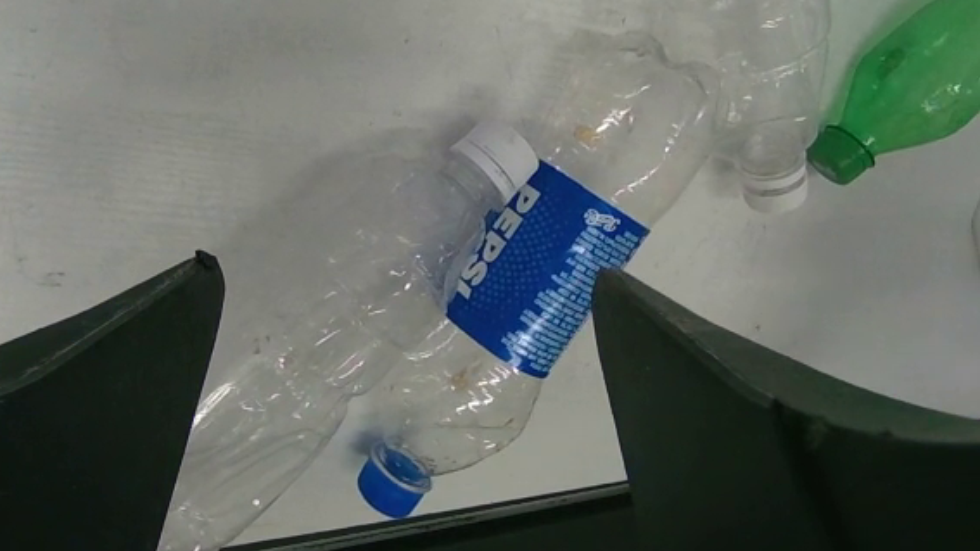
How far away from the fingertips is the blue cap, in millimeters? Leave out the unit.
184
